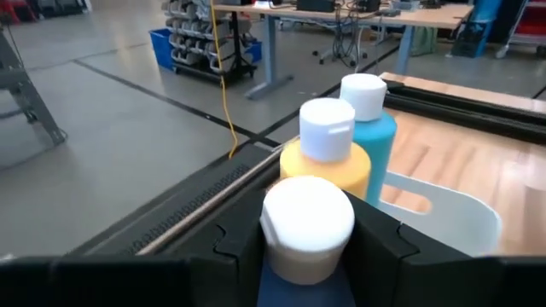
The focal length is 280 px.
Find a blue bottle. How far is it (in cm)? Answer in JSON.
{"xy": [363, 85], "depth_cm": 16.3}
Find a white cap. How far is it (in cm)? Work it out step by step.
Location: (308, 213)
Opposite edges: (286, 280), (320, 178)
Size in the image = √((320 − 286)² + (280 − 178)²) = 108 px
True size ≈ 3.4 cm
Depth = focal length × true size / size in the image = 280 × 3.4 / 108 = 8.8 cm
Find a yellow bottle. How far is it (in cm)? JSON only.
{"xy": [322, 156], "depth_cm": 13.5}
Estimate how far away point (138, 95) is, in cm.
276.6
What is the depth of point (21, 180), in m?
1.713
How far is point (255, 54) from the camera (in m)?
3.212
